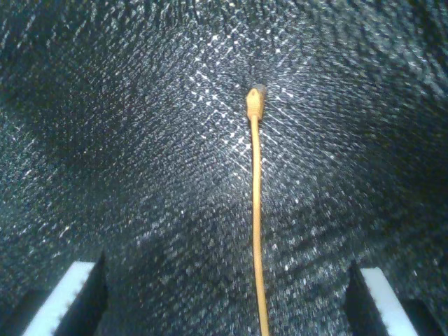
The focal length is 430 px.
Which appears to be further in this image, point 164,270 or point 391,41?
point 391,41

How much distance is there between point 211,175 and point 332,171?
10.5 centimetres

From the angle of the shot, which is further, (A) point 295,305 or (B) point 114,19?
(B) point 114,19

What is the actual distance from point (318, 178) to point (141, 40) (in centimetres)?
20.8

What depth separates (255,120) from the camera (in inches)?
14.88

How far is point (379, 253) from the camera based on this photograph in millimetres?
352

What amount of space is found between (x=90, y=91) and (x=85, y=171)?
7.6cm

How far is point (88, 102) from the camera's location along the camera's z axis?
0.39 metres

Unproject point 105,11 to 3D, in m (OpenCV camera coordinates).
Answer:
(-0.118, -0.148, 0.411)

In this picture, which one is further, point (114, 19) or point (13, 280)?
point (114, 19)

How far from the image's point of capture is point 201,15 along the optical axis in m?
0.41

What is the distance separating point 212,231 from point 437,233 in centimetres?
18.6

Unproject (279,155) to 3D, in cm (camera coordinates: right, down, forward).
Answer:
(4.4, -1.0, 37.5)

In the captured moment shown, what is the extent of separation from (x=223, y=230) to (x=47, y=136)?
0.586ft

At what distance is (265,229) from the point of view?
35.8cm

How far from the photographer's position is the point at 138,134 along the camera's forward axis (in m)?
0.38

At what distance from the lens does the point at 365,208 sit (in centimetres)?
36.2

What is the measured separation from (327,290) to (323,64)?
201 mm

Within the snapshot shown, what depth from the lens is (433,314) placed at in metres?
0.34

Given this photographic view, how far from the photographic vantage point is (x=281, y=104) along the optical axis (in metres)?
0.39

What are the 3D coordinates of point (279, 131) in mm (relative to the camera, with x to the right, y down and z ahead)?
(45, -32, 381)
